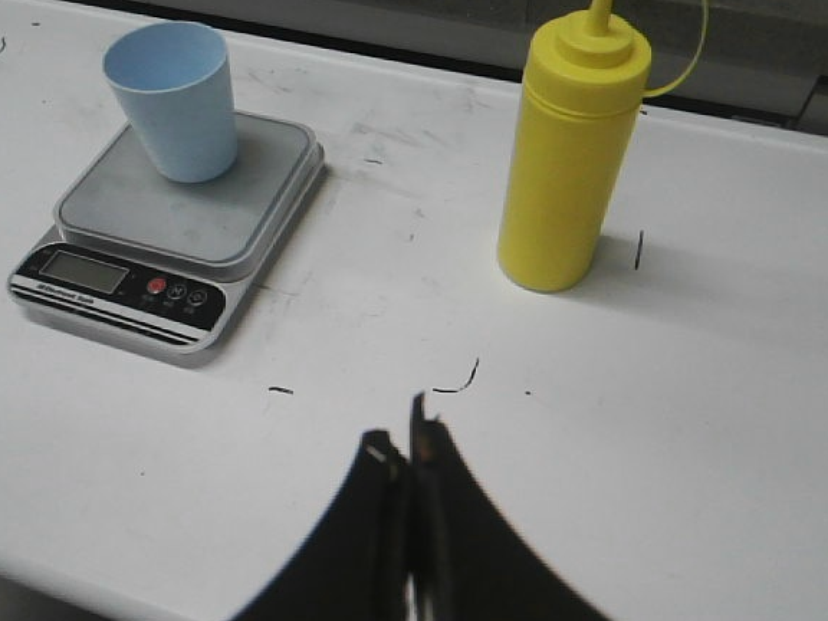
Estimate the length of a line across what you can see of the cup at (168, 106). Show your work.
Physical size: about 6.9 cm
Endpoints: (130, 125), (229, 76)
Apparent size = sqrt((229 - 130)^2 + (125 - 76)^2) = 110 px
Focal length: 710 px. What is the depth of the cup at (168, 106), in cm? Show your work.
Distance from the camera = focal length * physical size / apparent size = 710 * 6.9 / 110 = 44.5 cm
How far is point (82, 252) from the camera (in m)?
0.466
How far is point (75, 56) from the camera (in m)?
0.647
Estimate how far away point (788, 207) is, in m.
0.517
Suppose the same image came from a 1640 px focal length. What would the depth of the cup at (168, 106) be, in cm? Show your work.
Distance from the camera = focal length * physical size / apparent size = 1640 * 6.9 / 110 = 102.9 cm
